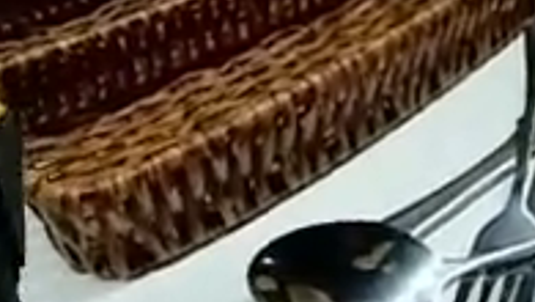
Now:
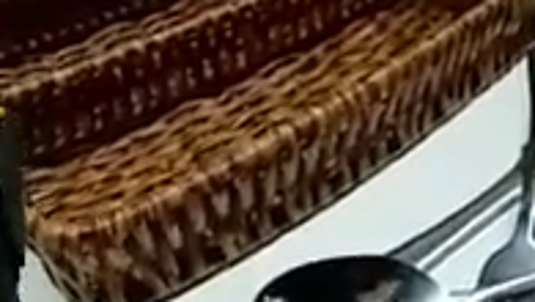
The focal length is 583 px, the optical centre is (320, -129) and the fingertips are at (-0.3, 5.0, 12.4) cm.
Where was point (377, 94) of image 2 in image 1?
[374, 64]
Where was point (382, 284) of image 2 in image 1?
[377, 248]
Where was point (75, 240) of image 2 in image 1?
[77, 201]
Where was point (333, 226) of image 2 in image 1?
[330, 193]
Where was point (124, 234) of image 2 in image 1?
[125, 195]
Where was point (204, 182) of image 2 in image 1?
[203, 145]
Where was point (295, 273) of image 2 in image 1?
[292, 236]
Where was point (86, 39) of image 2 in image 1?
[91, 12]
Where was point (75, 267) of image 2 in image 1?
[77, 230]
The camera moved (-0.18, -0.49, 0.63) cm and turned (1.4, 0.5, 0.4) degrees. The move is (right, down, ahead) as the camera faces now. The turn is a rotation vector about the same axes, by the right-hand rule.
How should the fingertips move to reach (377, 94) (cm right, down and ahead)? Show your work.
In image 1: (374, 64)
Lens distortion: too large to triangulate
Depth by eye ~ 20.3 cm
Right of the camera ~ 2.1 cm
Down from the camera ~ 8.2 cm
Offset = (right, down, depth) - fingertips = (2.1, 8.2, 20.3) - (-0.3, 5.0, 12.4) = (2.4, 3.2, 7.9) cm
Between the fingers? no
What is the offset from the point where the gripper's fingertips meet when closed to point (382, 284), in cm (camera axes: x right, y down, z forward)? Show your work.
In image 1: (377, 248)
Lens distortion: too large to triangulate
Depth by eye ~ 14.8 cm
Right of the camera ~ 1.9 cm
Down from the camera ~ 12.9 cm
Offset = (right, down, depth) - fingertips = (1.9, 12.9, 14.8) - (-0.3, 5.0, 12.4) = (2.2, 7.9, 2.4) cm
Between the fingers? no
